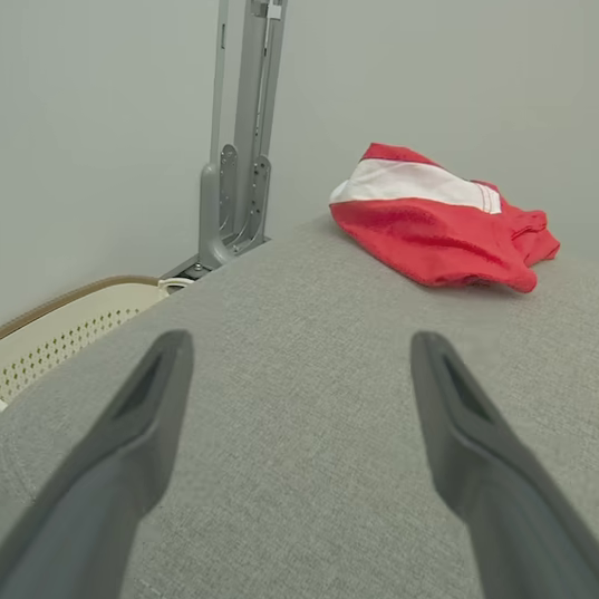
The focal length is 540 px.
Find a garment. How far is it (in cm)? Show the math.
Pixel: (432, 221)
Opposite edges: (347, 179), (534, 273)
Size in pixels = √((534 − 347)² + (273 − 179)²) = 209 px
Actual size ≈ 17.2 cm
Distance from the camera = focal length × actual size ÷ size in pixels = 540 × 17.2 ÷ 209 = 44.4 cm
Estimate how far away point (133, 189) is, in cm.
76.1
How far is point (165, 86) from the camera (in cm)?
74.9
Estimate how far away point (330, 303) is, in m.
0.388
